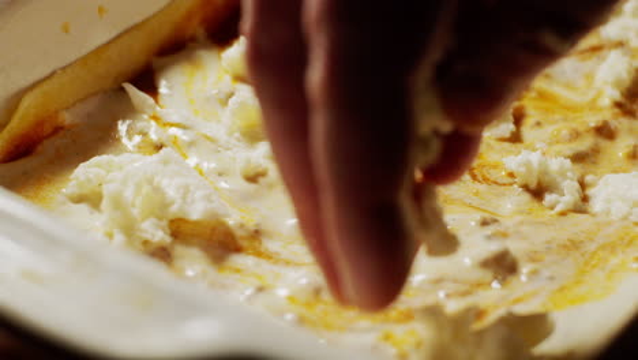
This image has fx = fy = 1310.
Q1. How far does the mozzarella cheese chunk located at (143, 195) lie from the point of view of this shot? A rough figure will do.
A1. Depth: 23 centimeters.

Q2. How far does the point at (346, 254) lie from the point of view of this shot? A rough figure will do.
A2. Depth: 19 centimeters.

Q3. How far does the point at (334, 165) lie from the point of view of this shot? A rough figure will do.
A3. Depth: 18 centimeters.

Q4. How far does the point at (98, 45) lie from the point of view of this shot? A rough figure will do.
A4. Depth: 28 centimeters.

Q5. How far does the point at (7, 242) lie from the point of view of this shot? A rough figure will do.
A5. Depth: 19 centimeters.

